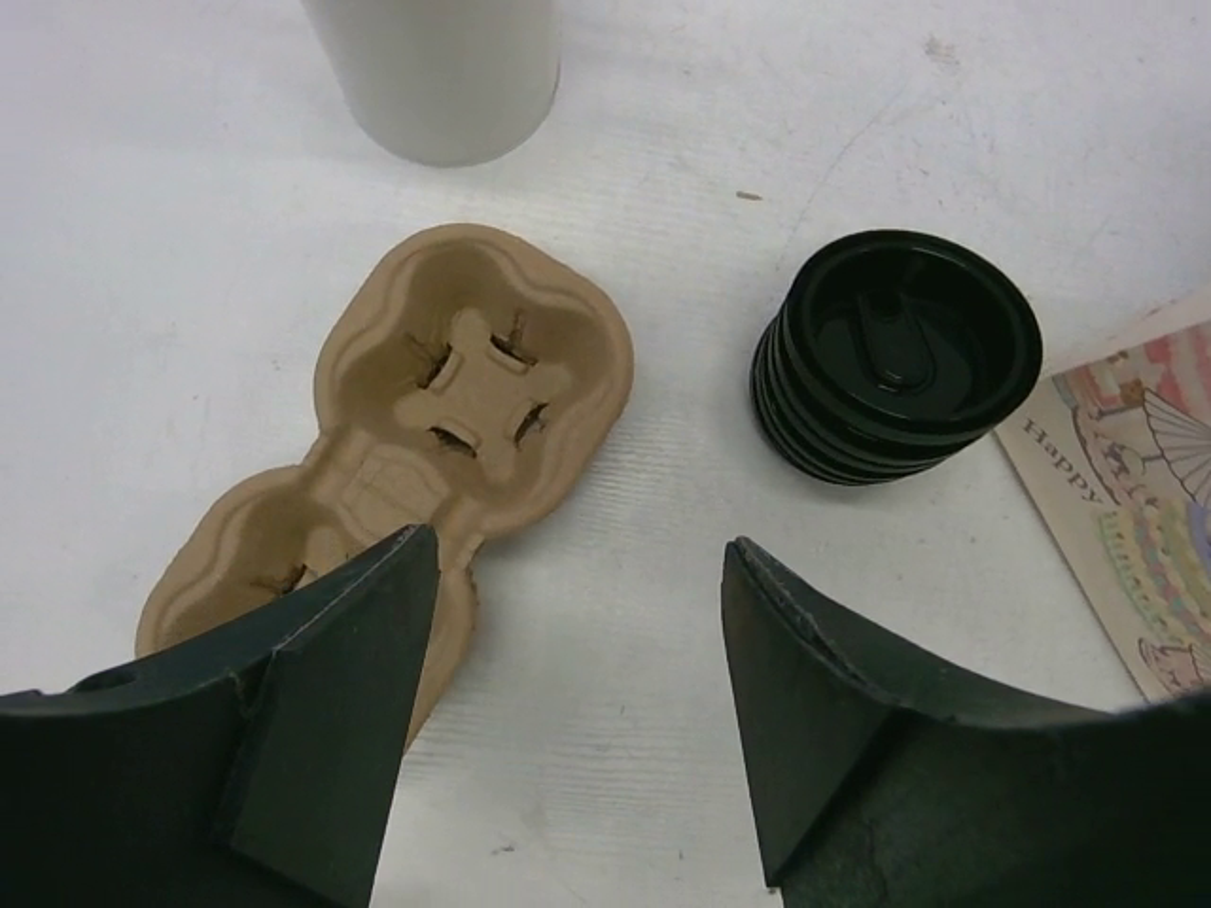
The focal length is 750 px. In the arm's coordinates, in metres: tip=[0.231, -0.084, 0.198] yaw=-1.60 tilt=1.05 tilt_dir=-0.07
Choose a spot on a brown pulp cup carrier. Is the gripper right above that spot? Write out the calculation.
Brown pulp cup carrier: pixel (477, 367)
Spot straight below the gripper: (562, 567)
Error right in the picture ≈ -0.037 m
Error up in the picture ≈ 0.081 m
Picture right, in the arm's axes = (cos(yaw), sin(yaw)) = (cos(-1.60), sin(-1.60)) = (-0.029, -1.000)
Picture up, in the arm's axes = (-sin(yaw), cos(yaw)) = (1.000, -0.029)
Move = error right * picture right + error up * picture up = -0.037 * (-0.029, -1.000) + 0.081 * (1.000, -0.029) = (0.082, 0.035) m
Goal = tip + move = (0.231, -0.084) + (0.082, 0.035) = (0.313, -0.049) m
Length of the move = sqrt(0.082^2 + 0.035^2) = 0.089 m
Lined up (within 0.02 m)? 0.089 >= 0.02, so no
